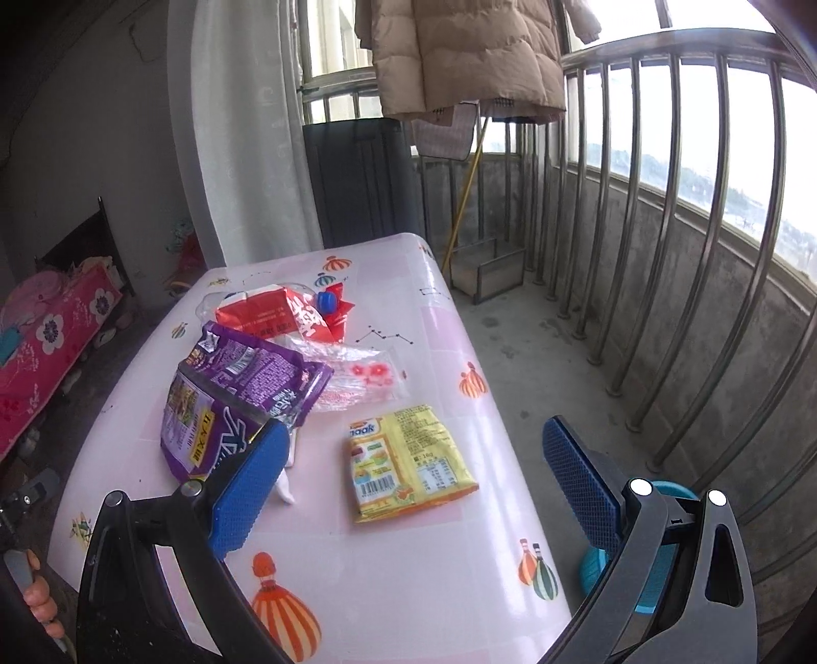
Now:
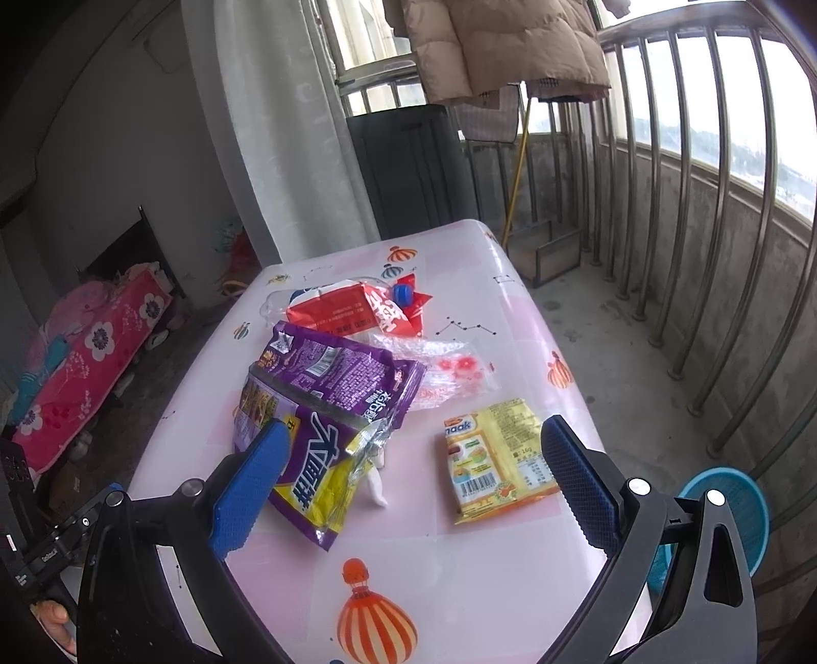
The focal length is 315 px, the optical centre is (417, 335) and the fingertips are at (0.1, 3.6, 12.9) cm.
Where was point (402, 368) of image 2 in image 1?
[309, 369]
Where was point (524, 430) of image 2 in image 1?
[426, 435]
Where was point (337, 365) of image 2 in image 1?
[252, 364]
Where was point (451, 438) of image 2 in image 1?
[354, 440]
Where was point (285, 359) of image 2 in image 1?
[210, 358]
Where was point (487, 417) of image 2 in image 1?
[391, 421]
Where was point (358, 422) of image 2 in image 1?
[263, 417]
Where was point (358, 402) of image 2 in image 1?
[266, 399]
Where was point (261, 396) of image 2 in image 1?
[185, 391]
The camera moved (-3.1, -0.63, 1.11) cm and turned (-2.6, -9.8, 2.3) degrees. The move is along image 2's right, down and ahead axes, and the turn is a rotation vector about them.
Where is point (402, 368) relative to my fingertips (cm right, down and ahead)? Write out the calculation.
Match in image 1: (309, 369)
Lens distortion: too large to triangulate
Depth ≈ 24.3 cm
Right of the camera = (x - centre x) × depth / focal length = (402 - 417) × 24.3 / 315 = -1.2 cm
Down from the camera = (y - centre y) × depth / focal length = (368 - 335) × 24.3 / 315 = 2.5 cm
Offset = (right, down, depth) - fingertips = (-1.2, 2.5, 24.3) - (0.1, 3.6, 12.9) = (-1.3, -1.1, 11.4) cm
Would closing now pinch that exact spot? no
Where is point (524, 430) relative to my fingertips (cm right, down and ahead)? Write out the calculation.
Match in image 1: (426, 435)
Lens distortion: too large to triangulate
Depth ≈ 22.2 cm
Right of the camera ≈ 8.1 cm
Down from the camera ≈ 7.2 cm
Offset = (right, down, depth) - fingertips = (8.1, 7.2, 22.2) - (0.1, 3.6, 12.9) = (8.0, 3.6, 9.3) cm
Would closing now pinch that exact spot? no
